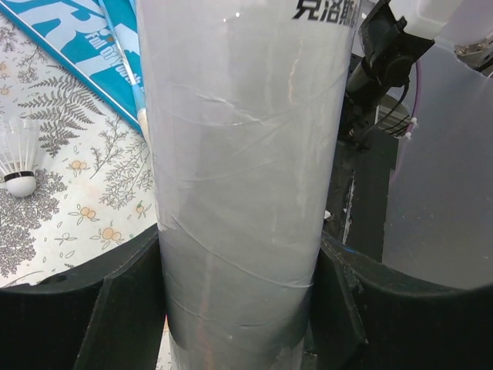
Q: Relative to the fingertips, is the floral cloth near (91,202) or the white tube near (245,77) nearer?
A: white tube
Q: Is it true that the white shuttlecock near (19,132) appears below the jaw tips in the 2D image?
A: no
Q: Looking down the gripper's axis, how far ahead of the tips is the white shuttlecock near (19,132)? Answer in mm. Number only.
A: 190
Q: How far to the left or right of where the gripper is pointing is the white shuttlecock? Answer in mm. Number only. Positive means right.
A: -259
